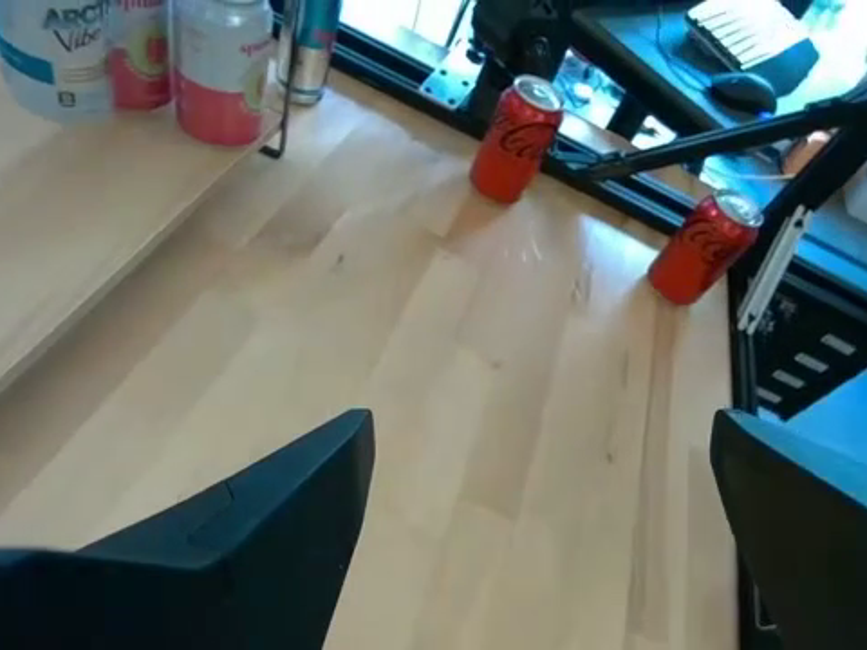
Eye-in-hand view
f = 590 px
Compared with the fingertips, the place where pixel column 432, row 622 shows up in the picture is lower.
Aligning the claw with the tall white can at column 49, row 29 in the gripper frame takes 29.1 cm left and 11.0 cm up.
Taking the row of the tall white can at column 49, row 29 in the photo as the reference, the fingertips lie below it.
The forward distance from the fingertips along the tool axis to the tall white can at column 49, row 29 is 31.6 cm.
